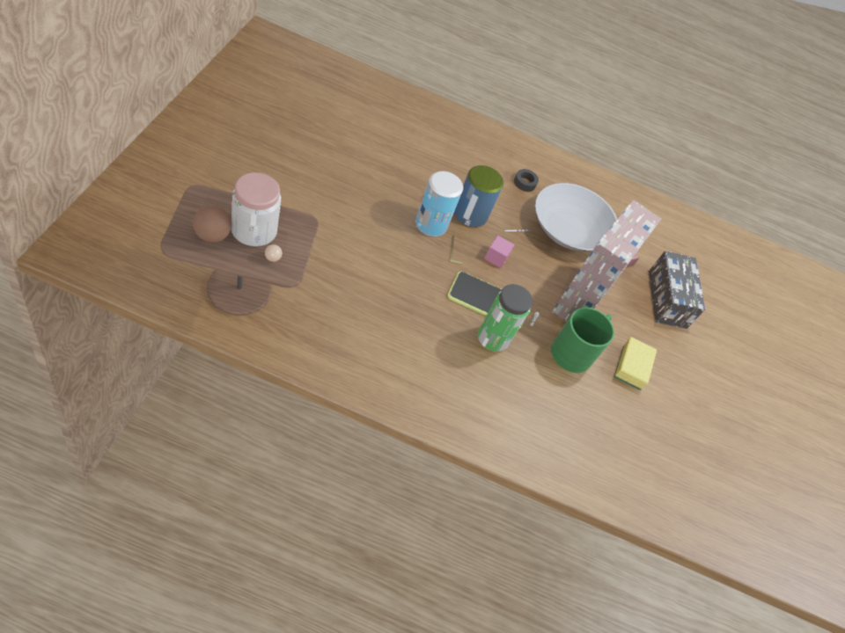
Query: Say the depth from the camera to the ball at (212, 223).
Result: 1.11 m.
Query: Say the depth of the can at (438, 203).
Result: 1.40 m.
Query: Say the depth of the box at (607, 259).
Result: 1.29 m.
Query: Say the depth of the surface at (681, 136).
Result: 3.51 m.
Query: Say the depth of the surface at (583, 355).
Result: 1.33 m.
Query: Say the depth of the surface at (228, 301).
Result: 1.28 m.
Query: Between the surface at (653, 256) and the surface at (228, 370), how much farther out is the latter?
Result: 0.67 m.
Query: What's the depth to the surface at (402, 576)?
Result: 2.04 m.
